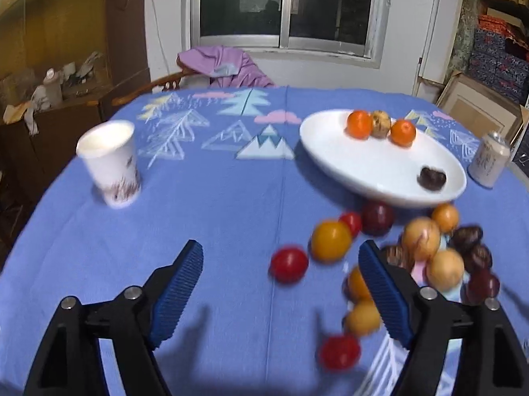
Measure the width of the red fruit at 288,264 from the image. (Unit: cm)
3.4

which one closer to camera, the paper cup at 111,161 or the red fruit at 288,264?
red fruit

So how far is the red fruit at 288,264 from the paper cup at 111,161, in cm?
20.5

